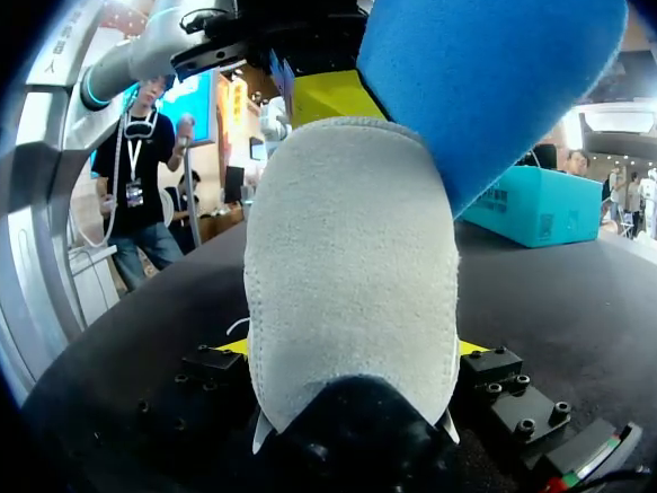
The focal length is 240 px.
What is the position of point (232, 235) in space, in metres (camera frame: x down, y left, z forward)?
(-0.029, 0.246, 0.572)

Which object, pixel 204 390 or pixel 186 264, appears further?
pixel 186 264

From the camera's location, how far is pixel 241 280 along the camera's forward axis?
293 mm

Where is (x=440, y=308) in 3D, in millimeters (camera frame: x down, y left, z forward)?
(16, -29, 55)

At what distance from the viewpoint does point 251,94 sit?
4.840 metres

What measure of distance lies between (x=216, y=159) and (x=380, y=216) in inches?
187.68

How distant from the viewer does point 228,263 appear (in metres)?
0.360

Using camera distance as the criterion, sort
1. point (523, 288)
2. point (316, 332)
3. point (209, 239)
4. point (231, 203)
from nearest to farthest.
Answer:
1. point (316, 332)
2. point (523, 288)
3. point (209, 239)
4. point (231, 203)

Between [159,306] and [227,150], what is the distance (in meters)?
4.763

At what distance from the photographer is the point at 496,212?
391 mm

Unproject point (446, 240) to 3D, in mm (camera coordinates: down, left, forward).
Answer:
(-2, -32, 59)

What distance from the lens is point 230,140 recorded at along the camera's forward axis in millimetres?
4179

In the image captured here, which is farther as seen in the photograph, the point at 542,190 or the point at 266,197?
the point at 542,190

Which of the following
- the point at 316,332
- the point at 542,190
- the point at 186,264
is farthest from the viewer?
the point at 186,264

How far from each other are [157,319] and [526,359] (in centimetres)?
33.3

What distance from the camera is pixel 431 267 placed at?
56 mm

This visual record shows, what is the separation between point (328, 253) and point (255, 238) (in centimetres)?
2.2

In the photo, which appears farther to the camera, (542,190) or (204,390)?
(542,190)

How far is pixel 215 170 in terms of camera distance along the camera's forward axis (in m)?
3.932

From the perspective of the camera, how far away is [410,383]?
0.051m

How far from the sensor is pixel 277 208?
63 millimetres

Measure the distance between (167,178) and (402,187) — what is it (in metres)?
3.058

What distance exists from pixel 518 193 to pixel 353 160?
42.3 centimetres
